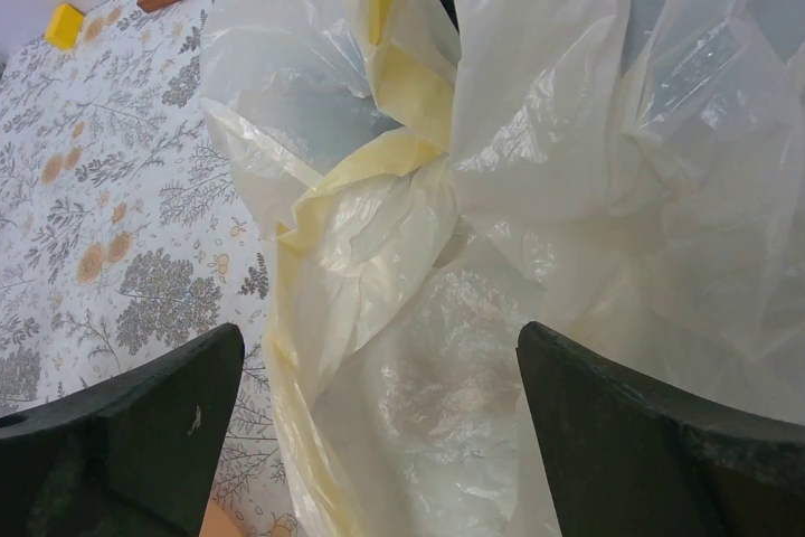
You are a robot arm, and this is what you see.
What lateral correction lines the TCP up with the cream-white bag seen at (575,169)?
Looks like 4.9 centimeters to the right.

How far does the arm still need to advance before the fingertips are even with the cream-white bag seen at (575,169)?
Approx. 1.6 centimeters.

